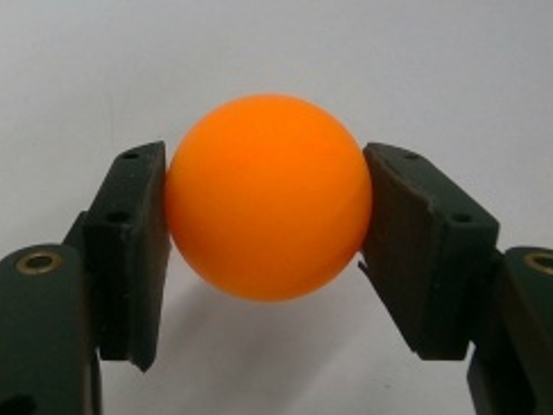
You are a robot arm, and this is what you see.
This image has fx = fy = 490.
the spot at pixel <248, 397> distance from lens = 12.6 cm
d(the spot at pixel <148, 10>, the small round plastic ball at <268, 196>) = 12.7 cm
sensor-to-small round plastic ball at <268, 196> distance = 9.4 cm
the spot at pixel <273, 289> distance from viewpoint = 10.1 cm
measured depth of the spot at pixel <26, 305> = 6.4 cm
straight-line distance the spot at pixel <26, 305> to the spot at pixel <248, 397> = 7.7 cm
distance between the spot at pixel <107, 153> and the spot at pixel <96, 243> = 8.3 cm
